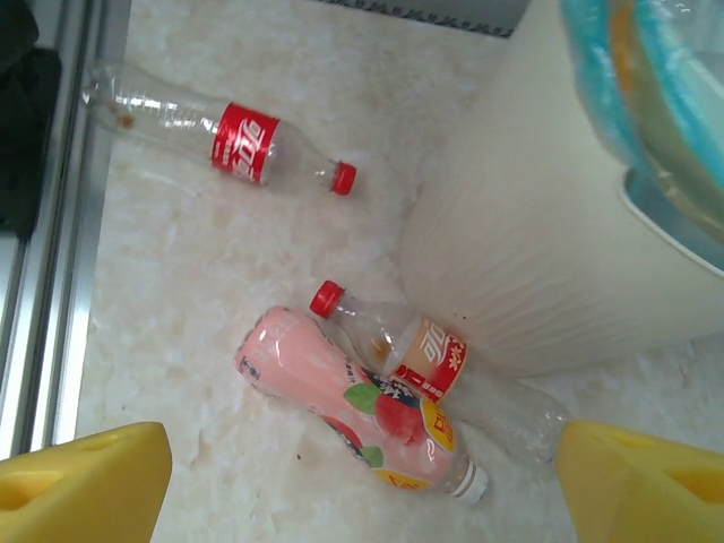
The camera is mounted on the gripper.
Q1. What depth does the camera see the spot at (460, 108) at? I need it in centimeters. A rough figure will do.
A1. 56 centimeters.

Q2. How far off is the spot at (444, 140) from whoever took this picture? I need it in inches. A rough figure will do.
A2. 21 inches.

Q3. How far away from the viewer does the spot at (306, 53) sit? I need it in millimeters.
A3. 524 millimeters.

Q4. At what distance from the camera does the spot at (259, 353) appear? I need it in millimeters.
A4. 306 millimeters.

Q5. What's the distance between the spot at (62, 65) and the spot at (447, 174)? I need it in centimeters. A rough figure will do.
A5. 39 centimeters.

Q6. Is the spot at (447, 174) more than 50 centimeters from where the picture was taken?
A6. No.

